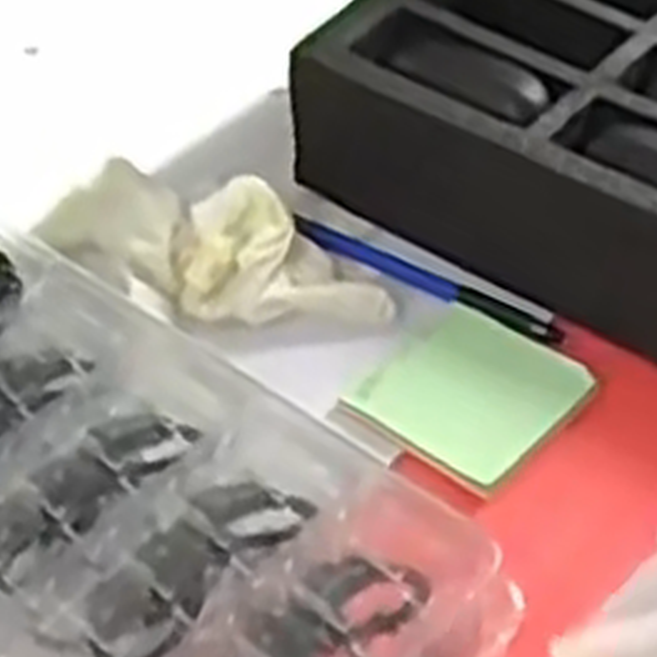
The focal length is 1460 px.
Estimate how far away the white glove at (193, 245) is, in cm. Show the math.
Edges: (43, 243), (380, 284)
True size ≈ 14.4 cm
Size in the image = √((380 - 43)² + (284 - 243)²) = 339 px
Depth = focal length · true size / size in the image = 1460 · 14.4 / 339 = 62.0 cm
